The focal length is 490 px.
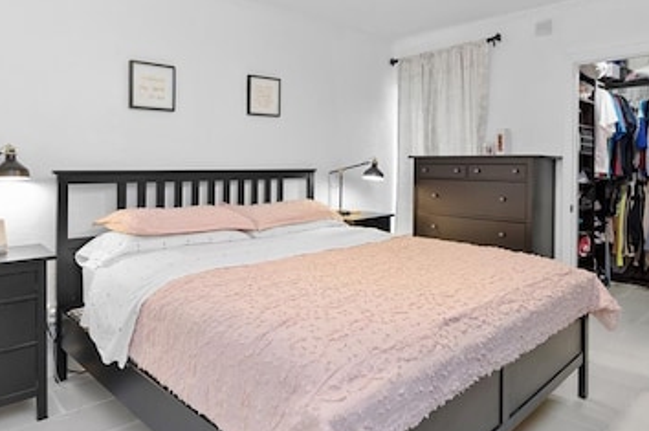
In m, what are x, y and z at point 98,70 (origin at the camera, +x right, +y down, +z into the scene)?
(-1.48, -0.95, 3.03)

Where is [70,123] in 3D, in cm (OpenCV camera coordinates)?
(-160, -59, 296)

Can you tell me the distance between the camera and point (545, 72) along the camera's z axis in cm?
413

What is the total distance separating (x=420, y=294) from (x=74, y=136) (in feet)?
7.62

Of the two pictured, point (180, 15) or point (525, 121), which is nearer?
point (180, 15)

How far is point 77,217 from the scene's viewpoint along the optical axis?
306 centimetres

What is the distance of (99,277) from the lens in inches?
97.9

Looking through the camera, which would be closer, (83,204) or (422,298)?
(422,298)

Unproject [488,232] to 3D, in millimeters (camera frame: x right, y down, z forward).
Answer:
(1347, 112, 4159)

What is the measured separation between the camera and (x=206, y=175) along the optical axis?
356 cm

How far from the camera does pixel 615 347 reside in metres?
3.58

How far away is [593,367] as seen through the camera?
3263 mm

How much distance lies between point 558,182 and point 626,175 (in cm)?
136

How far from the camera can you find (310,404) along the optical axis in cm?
137

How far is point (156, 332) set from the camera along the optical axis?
202 centimetres

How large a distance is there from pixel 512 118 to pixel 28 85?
12.5ft

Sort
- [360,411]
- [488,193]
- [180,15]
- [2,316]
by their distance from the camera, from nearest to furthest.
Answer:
[360,411]
[2,316]
[180,15]
[488,193]

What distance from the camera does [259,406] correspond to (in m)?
1.52

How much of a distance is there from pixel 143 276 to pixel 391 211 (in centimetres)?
337

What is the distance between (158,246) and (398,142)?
3136 mm

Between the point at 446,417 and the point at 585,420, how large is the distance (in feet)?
4.08

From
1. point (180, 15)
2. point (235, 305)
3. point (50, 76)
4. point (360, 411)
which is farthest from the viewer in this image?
point (180, 15)
